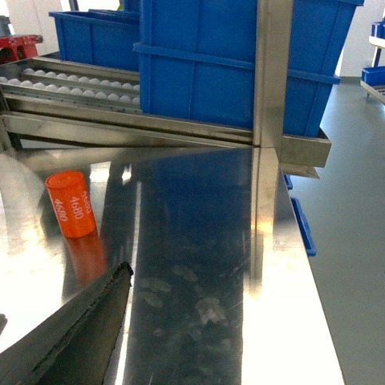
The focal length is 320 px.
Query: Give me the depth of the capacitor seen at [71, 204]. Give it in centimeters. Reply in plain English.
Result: It's 42.1 cm away.
